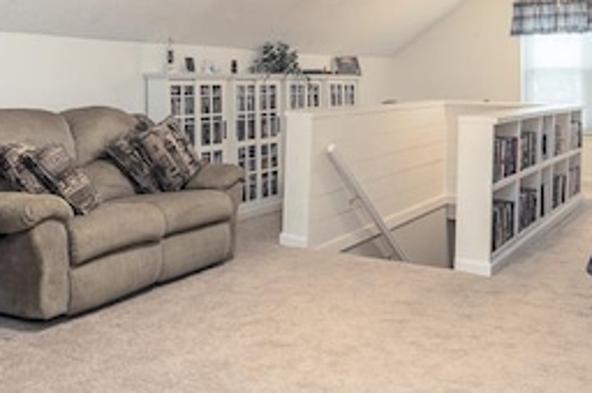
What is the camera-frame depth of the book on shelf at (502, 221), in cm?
477.0
